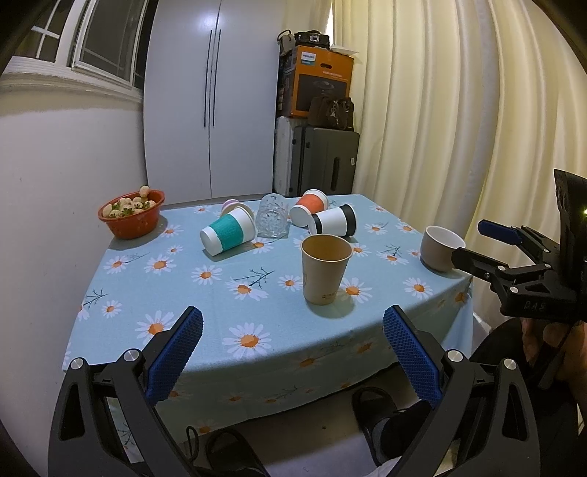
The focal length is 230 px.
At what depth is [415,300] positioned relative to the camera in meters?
0.339

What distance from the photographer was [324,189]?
144.2 cm

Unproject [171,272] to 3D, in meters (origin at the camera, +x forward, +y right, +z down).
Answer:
(0.360, -0.217, 0.049)

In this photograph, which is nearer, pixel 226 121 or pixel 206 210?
pixel 206 210

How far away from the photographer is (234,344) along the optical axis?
0.843 ft

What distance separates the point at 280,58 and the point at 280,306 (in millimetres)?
1809

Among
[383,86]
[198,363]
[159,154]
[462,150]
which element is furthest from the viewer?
[159,154]

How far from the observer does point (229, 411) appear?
294 mm

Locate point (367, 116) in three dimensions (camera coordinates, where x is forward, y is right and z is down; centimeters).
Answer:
(120.8, 46.5, -81.4)

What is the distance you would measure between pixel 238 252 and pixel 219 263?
4.9cm

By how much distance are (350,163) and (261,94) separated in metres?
0.854

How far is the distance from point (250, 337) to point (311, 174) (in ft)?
4.113

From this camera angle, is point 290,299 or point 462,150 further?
point 462,150

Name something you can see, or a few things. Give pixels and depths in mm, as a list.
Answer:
- orange cup (309, 207): 524 mm
- brown paper cup (325, 270): 286 mm
- table (206, 294): 327 mm
- black-and-white cup (333, 220): 470 mm
- beige mug (440, 248): 380 mm
- teal cup (228, 235): 403 mm

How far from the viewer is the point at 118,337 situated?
8.87 inches

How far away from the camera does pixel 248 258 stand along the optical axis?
0.420 meters

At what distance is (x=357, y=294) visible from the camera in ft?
1.159

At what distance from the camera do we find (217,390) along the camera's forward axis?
0.246 m
